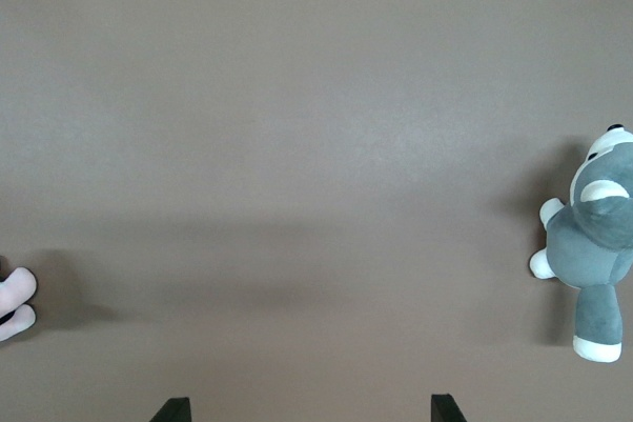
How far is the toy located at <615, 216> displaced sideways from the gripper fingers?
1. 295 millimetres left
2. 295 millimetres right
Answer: 2. 295 millimetres right
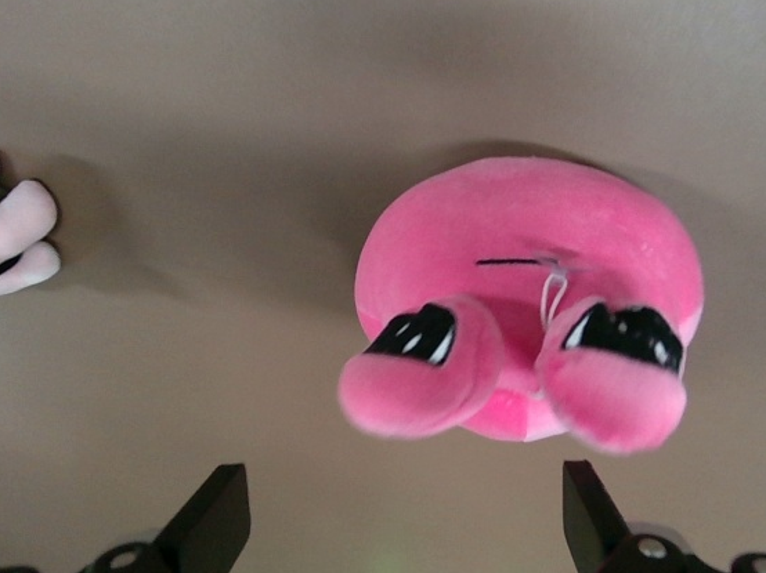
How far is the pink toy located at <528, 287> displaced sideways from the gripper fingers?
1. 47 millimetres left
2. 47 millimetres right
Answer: 2. 47 millimetres right
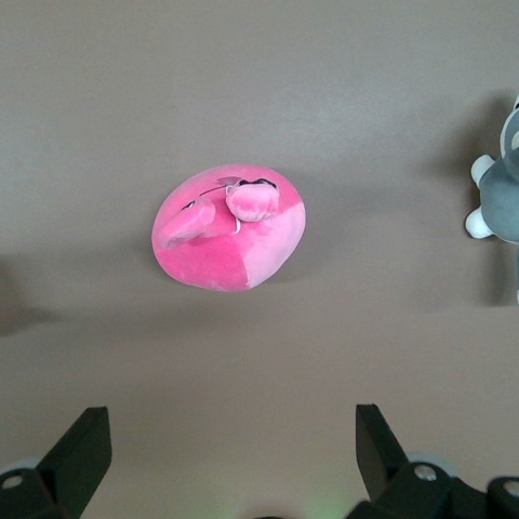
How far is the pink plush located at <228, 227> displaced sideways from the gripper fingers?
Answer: 20 millimetres left
